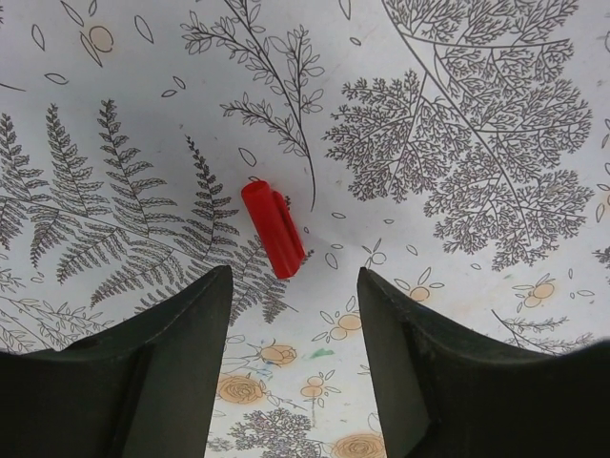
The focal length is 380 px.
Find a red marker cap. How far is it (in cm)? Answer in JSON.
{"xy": [265, 204], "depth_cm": 14.1}
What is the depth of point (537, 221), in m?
0.158
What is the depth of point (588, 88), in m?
0.128
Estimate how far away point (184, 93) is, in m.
0.126
